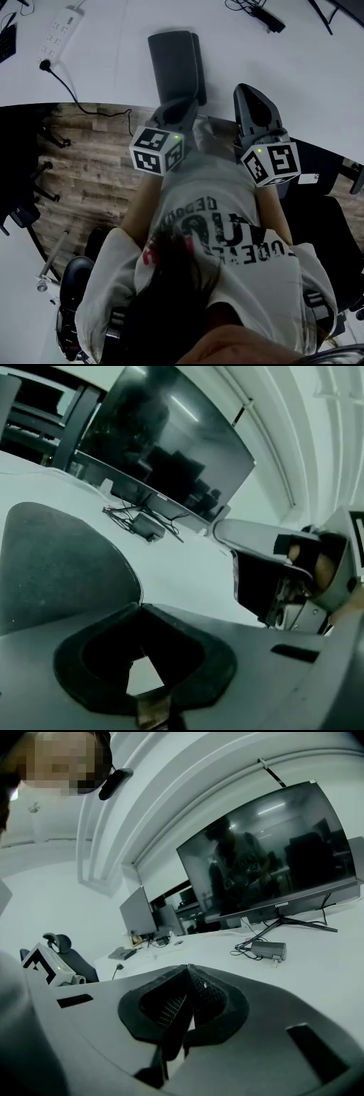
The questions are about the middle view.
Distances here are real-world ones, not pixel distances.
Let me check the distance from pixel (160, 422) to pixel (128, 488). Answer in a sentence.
The 3D distance between pixel (160, 422) and pixel (128, 488) comes to 0.28 meters.

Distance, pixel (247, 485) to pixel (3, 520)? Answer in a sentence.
The Euclidean distance from pixel (247, 485) to pixel (3, 520) measures 1.55 meters.

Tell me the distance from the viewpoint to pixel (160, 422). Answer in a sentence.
The camera sees pixel (160, 422) at a depth of 0.32 meters.

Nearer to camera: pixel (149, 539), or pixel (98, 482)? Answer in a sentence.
Comparing pixel (149, 539) with pixel (98, 482), the nearer to the camera is pixel (149, 539).

